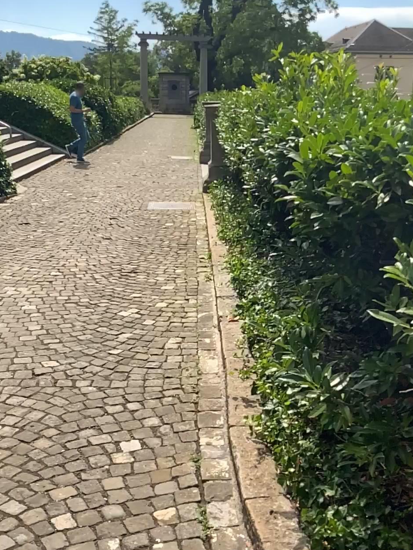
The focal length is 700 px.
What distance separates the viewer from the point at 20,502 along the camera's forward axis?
8.79 feet

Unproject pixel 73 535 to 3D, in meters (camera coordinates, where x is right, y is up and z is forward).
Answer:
(-0.48, -0.93, 2.47)

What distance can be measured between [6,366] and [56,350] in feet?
1.08

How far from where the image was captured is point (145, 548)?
2.38m

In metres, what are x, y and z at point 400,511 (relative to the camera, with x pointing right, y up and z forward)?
(0.64, -0.78, 2.25)

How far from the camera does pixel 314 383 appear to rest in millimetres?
2564

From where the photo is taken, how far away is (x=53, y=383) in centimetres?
379

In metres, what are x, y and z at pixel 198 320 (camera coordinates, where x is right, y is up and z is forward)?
(-0.05, -0.31, 4.72)

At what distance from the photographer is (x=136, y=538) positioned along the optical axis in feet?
8.01

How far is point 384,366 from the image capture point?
7.60ft

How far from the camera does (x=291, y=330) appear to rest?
2.68m

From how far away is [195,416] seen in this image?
3.40 metres

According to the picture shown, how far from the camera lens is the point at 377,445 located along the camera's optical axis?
2.30m
